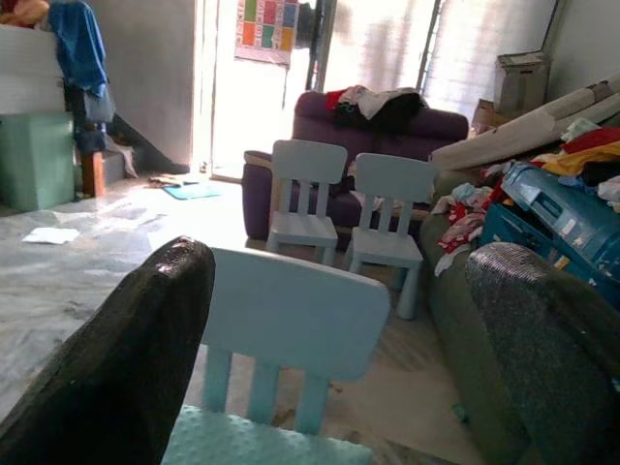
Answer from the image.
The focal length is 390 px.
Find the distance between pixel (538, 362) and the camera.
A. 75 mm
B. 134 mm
A

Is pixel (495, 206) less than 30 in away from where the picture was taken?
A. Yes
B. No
B

